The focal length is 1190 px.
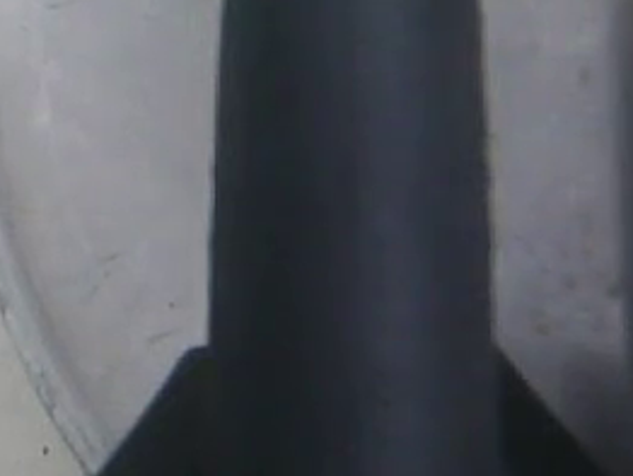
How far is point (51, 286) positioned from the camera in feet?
0.503

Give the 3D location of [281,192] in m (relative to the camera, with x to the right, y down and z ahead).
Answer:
(-0.002, -0.003, 0.083)

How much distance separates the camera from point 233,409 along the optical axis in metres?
0.084

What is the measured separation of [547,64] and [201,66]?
45 millimetres

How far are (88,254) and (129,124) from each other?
0.017 meters

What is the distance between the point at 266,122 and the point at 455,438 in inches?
0.99

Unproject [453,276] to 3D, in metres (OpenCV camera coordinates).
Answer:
(0.009, 0.003, 0.083)

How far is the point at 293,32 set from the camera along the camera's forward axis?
8.4 centimetres

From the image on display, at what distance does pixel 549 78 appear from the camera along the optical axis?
0.396ft

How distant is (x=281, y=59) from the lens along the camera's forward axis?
0.277 ft

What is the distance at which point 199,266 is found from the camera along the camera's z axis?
0.466ft

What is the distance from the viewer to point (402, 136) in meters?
0.083

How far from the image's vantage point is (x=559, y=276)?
11.8 cm

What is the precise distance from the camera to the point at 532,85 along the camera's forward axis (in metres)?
0.122

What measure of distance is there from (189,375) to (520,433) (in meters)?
0.030

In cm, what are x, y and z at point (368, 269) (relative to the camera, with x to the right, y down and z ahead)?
(0.4, 0.2, 8.1)

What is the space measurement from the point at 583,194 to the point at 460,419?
4.2 centimetres

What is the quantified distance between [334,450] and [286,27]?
2.9 cm
